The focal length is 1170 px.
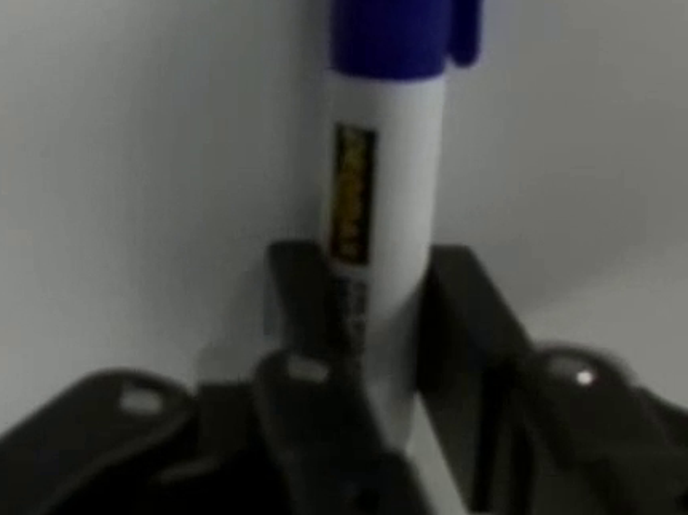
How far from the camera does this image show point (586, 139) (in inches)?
6.94

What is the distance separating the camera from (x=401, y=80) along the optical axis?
0.148 meters

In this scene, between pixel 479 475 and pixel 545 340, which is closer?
pixel 479 475

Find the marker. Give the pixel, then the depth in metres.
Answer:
(390, 72), 0.147 metres

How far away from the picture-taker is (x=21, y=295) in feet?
0.584

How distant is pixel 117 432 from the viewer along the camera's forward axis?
0.373 feet

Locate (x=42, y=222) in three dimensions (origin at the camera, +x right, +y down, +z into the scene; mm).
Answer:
(-46, -5, 173)

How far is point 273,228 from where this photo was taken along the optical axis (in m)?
0.177

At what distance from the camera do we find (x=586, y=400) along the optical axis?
0.128 meters

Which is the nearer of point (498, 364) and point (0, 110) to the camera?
point (498, 364)

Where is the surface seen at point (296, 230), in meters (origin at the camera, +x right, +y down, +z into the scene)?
(-0.007, -0.004, 0.177)

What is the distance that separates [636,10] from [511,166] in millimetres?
28

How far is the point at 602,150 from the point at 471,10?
0.098 feet

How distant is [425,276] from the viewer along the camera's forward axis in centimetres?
17.0

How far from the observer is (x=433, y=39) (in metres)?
0.148

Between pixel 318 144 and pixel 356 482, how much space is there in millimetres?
78

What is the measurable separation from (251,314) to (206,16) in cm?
4.7

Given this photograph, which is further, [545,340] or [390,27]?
[545,340]
